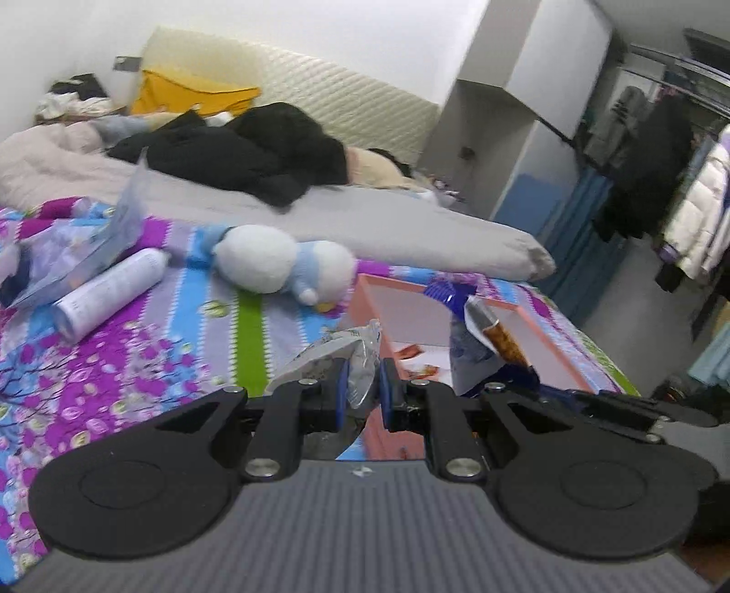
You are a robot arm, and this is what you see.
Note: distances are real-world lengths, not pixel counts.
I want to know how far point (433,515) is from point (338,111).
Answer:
203.5 cm
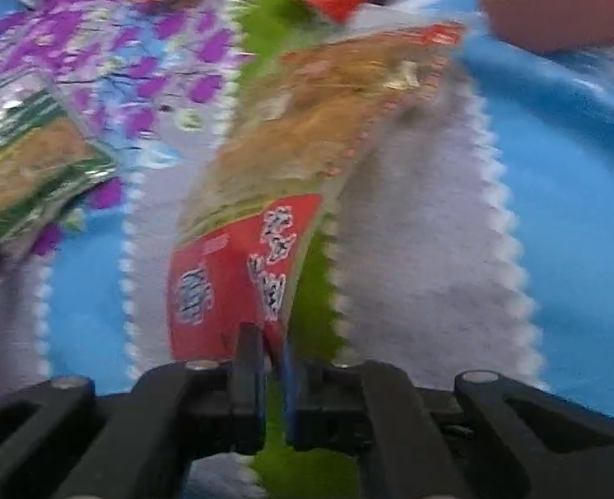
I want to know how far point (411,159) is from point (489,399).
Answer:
13.9 cm
